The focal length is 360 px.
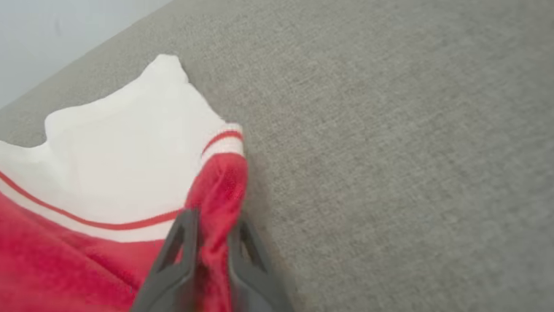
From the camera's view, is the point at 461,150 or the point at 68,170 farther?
the point at 68,170

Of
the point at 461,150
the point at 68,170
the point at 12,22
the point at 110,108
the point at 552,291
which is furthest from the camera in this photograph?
the point at 12,22

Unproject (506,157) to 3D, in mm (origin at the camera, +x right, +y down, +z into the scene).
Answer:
(62, 1, 107)

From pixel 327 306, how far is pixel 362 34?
115 millimetres

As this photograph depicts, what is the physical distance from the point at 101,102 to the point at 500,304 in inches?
7.29

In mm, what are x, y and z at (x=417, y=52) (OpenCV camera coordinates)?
(51, -38, 144)

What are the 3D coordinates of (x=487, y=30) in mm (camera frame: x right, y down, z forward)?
(74, -44, 142)

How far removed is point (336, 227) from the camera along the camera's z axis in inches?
4.19

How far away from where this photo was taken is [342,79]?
147mm

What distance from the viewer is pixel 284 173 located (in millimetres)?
125

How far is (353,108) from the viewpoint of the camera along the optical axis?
0.14 m

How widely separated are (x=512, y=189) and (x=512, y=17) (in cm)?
7.5

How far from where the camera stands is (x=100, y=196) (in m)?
0.14

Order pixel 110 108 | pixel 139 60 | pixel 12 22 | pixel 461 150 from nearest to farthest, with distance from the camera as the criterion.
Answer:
pixel 461 150 → pixel 110 108 → pixel 139 60 → pixel 12 22

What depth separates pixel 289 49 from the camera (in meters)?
0.17

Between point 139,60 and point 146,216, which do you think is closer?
point 146,216

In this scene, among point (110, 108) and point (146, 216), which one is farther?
point (110, 108)

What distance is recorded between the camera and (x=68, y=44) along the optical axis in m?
0.44

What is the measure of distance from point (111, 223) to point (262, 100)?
78mm

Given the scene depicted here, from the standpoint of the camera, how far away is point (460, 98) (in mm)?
125

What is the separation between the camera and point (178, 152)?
0.14 meters

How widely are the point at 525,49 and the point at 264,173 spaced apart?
9.4 centimetres

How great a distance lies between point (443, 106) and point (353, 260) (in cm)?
6.0
